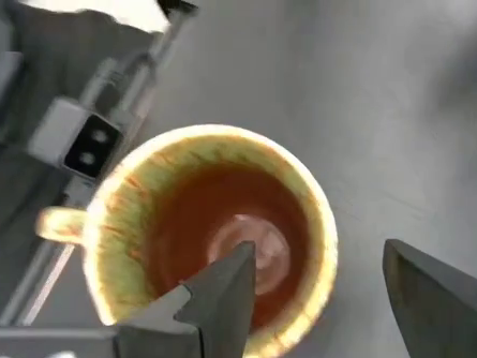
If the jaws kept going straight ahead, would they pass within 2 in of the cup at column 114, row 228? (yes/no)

No.

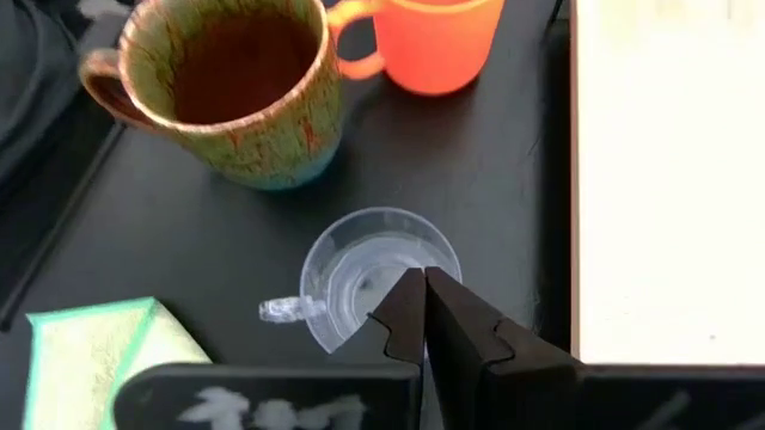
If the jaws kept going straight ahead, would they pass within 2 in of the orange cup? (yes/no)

No.

